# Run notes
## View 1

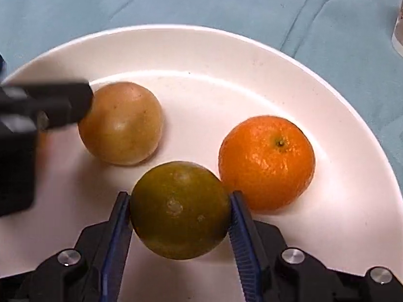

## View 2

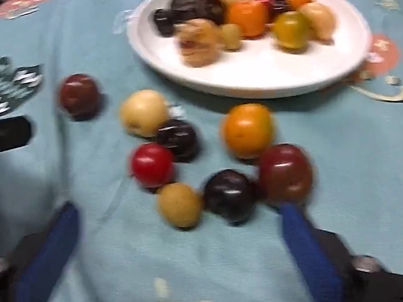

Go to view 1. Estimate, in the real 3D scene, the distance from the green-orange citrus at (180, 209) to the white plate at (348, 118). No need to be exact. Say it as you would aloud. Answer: Eleven centimetres.
